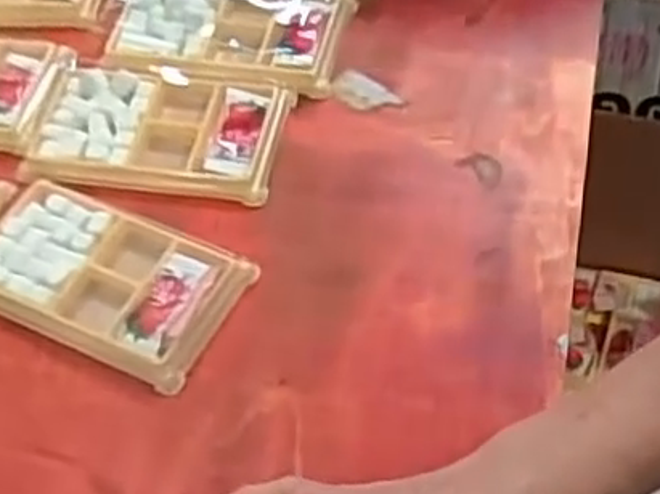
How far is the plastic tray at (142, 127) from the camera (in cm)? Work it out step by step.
Edges: (38, 119), (276, 150)
Real size ≈ 13.1 cm
Size in the image = √((276 − 38)² + (150 − 119)²) = 240 px
Focal length ≈ 1040 px
Depth = focal length × real size / size in the image = 1040 × 13.1 / 240 = 56.8 cm
